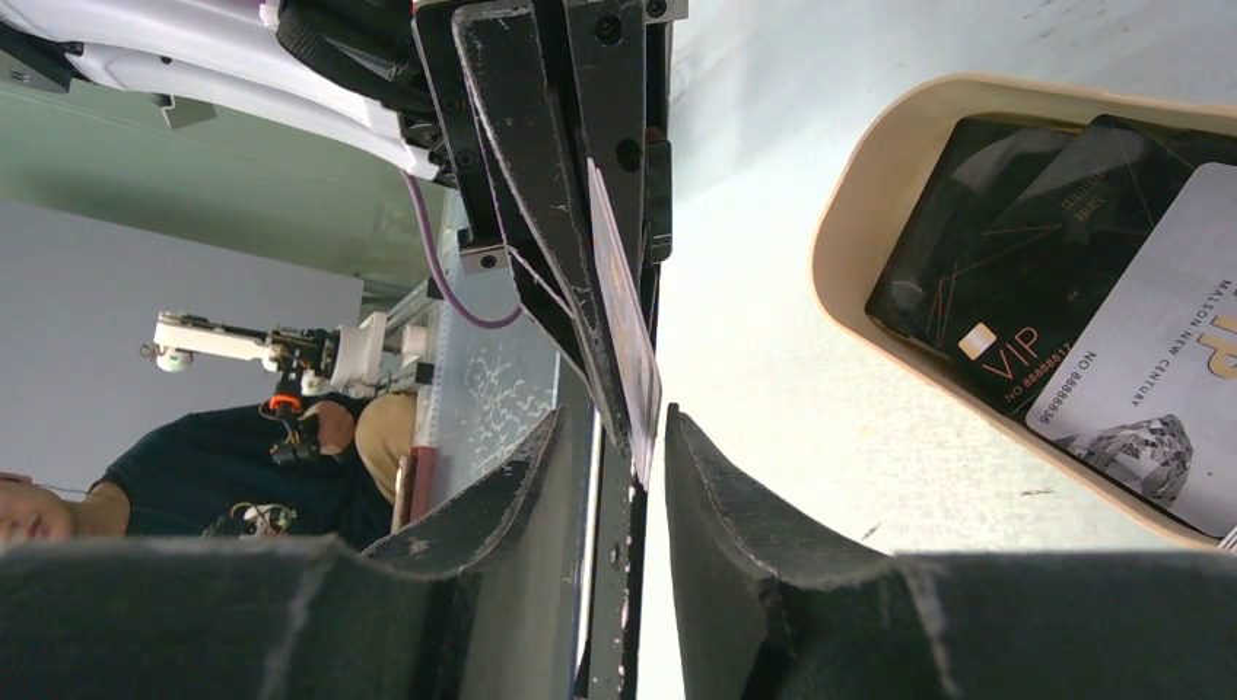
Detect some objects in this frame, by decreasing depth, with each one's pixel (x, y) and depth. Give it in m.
- beige plastic tray: [881, 183]; 0.262 m
- black VIP card: [983, 165]; 0.231 m
- black VIP card: [1016, 302]; 0.207 m

